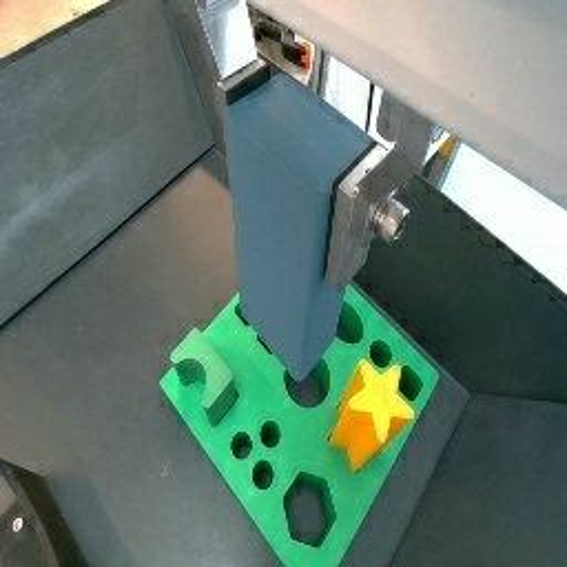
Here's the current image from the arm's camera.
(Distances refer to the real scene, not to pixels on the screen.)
The straight-line distance between point column 326, row 328 and point column 94, row 116 is 0.48 m.
The picture puts point column 94, row 116 at a depth of 0.51 m.
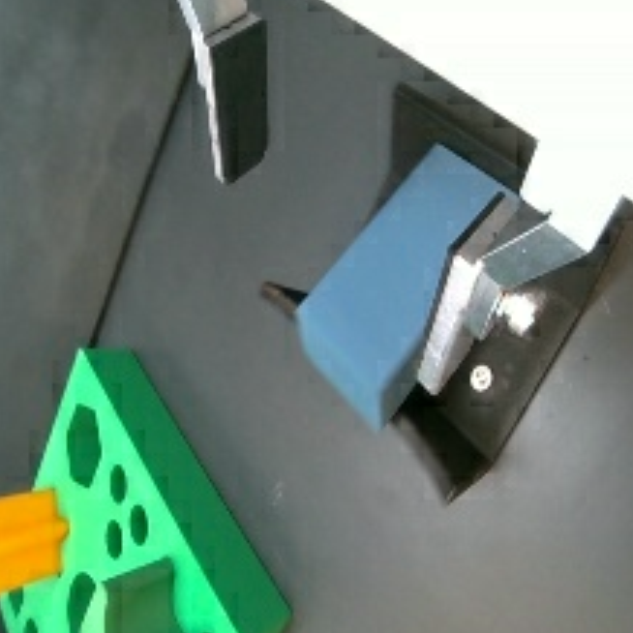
The straight-line distance between point column 74, row 471 and point column 399, row 277 is 0.31 m.
The picture puts point column 74, row 471 at a depth of 0.37 m.
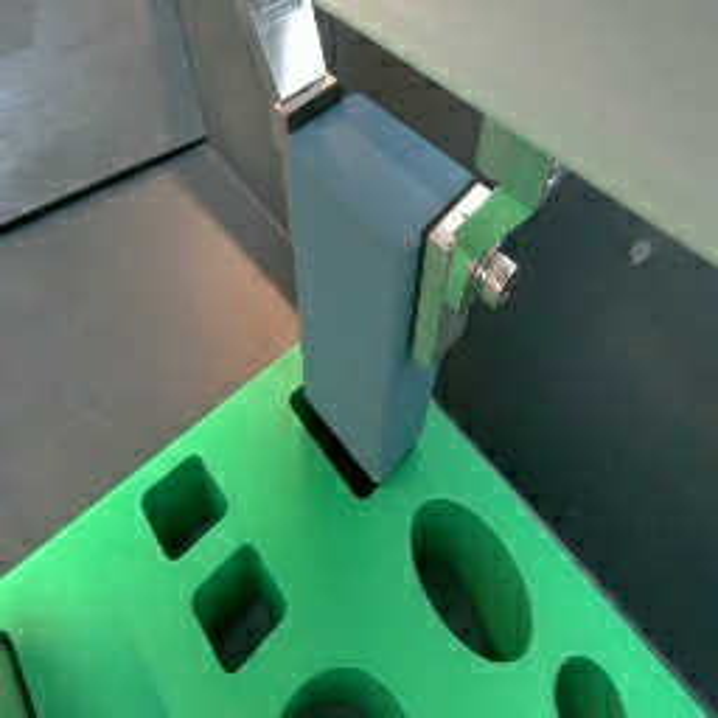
The straight-line distance between point column 85, row 615 and point column 455, row 183 is 0.16 m.
The picture puts point column 337, row 660 at a depth of 0.16 m.
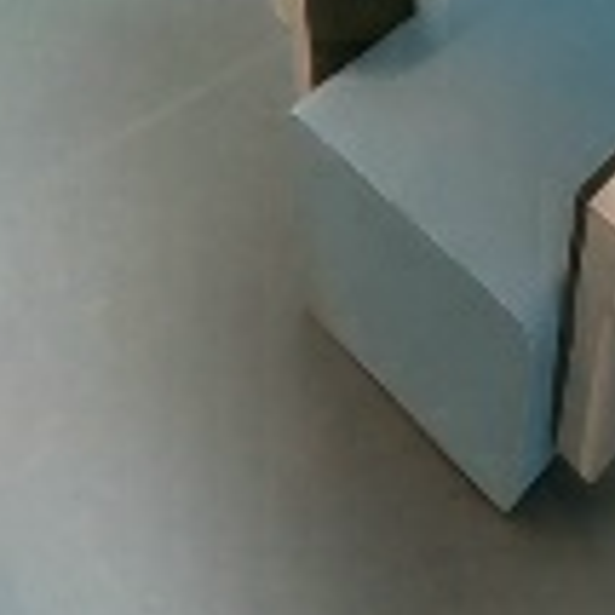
The straight-line distance between point column 60, row 117 and point column 520, row 221 is 0.10 m.
The picture puts point column 221, row 221 at a depth of 0.17 m.
